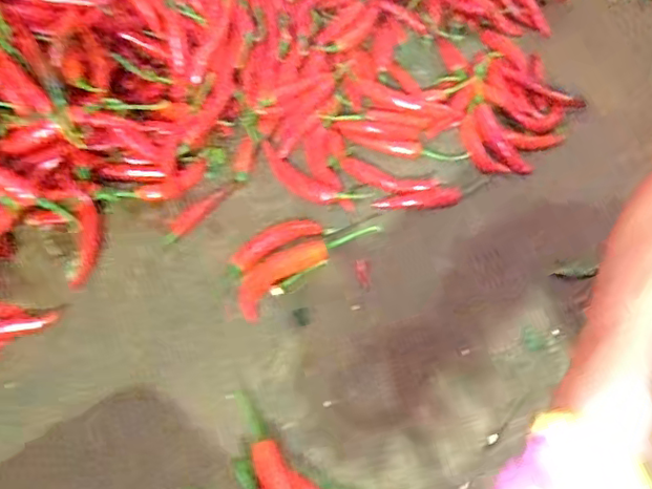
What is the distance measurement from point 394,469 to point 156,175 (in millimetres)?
407

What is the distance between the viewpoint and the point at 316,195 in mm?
702

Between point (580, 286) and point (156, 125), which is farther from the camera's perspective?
point (156, 125)

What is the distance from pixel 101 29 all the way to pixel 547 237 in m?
0.54

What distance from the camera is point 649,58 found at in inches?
38.86

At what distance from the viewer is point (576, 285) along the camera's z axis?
649 millimetres

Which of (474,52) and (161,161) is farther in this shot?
(474,52)

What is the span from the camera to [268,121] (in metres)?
0.76

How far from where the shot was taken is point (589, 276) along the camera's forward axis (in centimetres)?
66.1

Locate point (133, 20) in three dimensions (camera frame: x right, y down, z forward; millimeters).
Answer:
(-222, -259, 747)

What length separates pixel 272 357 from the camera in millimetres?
587

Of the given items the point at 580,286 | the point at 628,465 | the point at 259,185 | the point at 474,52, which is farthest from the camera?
the point at 474,52

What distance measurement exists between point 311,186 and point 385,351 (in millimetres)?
204

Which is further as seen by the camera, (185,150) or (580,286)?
(185,150)

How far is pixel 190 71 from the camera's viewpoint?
2.530ft

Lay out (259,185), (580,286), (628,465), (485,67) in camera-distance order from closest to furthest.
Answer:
(628,465) < (580,286) < (259,185) < (485,67)

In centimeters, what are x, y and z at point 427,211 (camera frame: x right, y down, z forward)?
(11.1, -3.6, 70.9)

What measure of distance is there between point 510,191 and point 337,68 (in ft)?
0.87

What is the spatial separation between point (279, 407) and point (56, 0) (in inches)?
17.91

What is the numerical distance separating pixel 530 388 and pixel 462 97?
0.37 meters

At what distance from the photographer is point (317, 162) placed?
2.381 ft

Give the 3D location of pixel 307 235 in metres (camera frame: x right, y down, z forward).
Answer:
(-0.020, -0.009, 0.671)

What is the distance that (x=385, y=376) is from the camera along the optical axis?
23.22 inches
